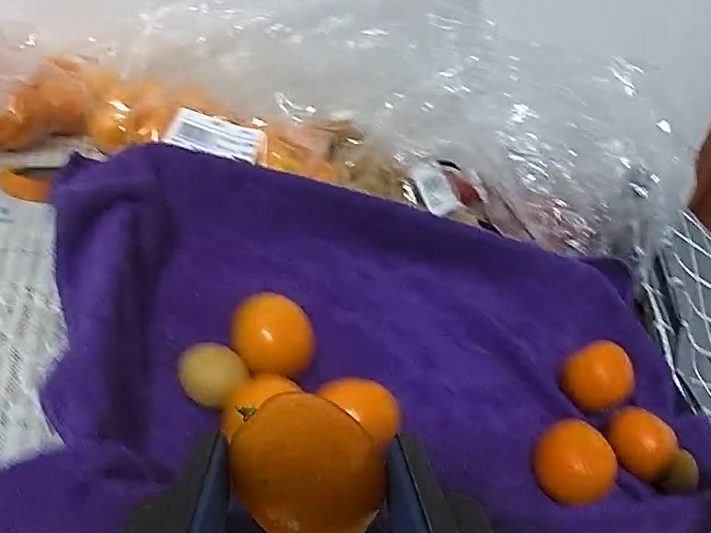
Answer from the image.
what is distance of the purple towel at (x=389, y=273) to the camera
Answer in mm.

328mm

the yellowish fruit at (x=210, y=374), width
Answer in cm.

2.4cm

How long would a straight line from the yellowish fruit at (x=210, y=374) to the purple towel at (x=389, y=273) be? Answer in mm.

159mm

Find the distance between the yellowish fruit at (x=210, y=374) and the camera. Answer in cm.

19.9cm

